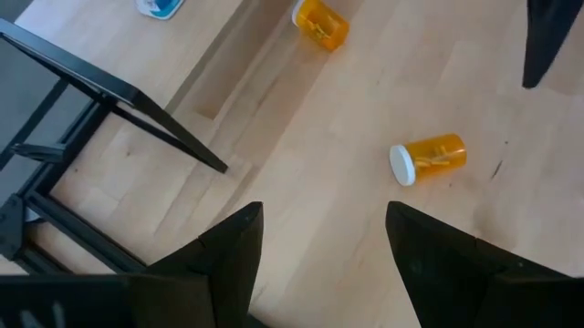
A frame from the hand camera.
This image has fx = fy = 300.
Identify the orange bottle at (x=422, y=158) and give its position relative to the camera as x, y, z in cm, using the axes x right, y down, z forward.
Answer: (13.1, -0.9, 30.2)
